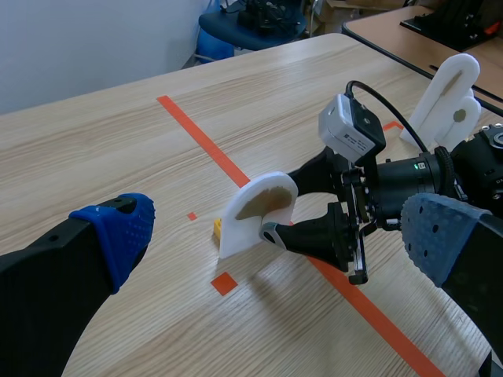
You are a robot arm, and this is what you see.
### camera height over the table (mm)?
The camera is 297 millimeters above the table.

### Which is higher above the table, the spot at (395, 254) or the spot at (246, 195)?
The one that's higher is the spot at (246, 195).

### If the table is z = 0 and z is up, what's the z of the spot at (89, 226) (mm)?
Relative to the table, the height of the spot at (89, 226) is 223 millimeters.

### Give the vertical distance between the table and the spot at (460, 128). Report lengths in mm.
Measured up from the table, the spot at (460, 128) is at 42 millimeters.

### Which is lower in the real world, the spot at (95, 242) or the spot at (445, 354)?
The one that's lower is the spot at (445, 354).

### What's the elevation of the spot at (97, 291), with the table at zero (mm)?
Relative to the table, the height of the spot at (97, 291) is 207 millimeters.

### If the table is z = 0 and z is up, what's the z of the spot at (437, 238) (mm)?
Relative to the table, the height of the spot at (437, 238) is 223 millimeters.

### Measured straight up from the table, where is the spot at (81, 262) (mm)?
Measured up from the table, the spot at (81, 262) is at 220 millimeters.

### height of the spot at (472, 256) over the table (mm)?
Measured up from the table, the spot at (472, 256) is at 231 millimeters.

